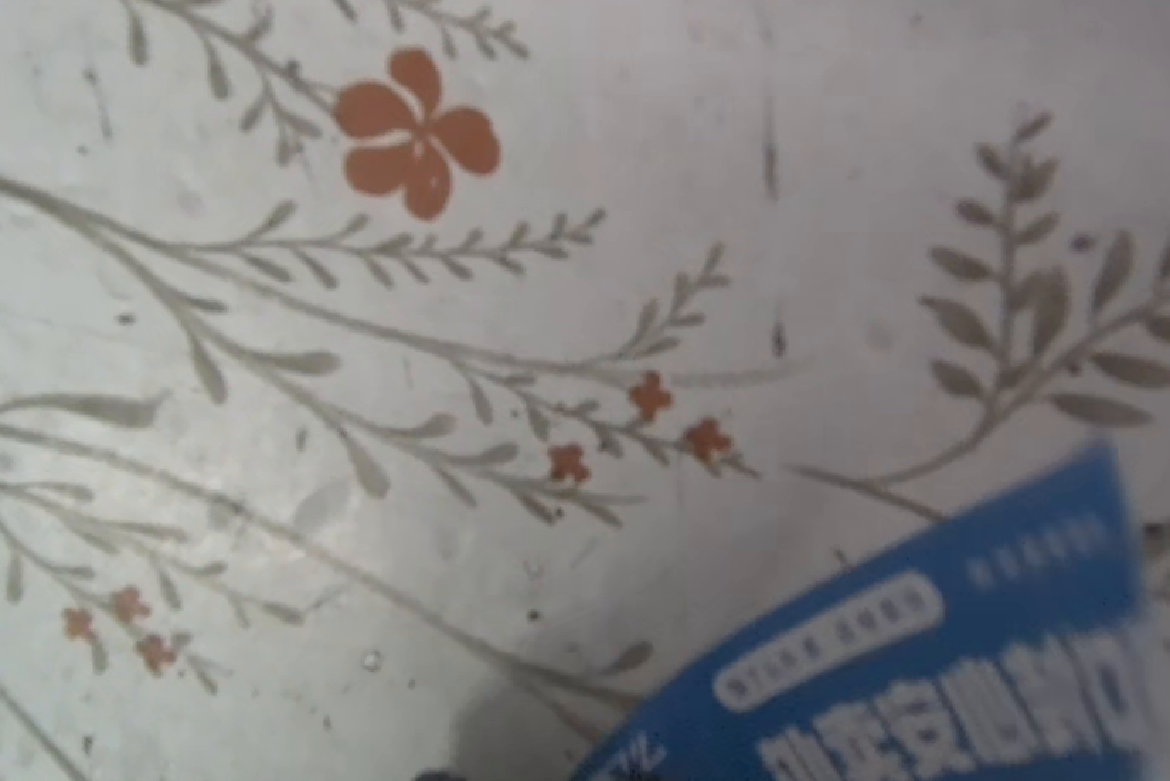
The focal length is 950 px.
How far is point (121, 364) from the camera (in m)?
0.095
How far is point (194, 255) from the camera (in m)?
0.092
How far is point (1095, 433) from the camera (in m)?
0.085
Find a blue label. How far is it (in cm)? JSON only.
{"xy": [942, 681], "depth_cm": 9.1}
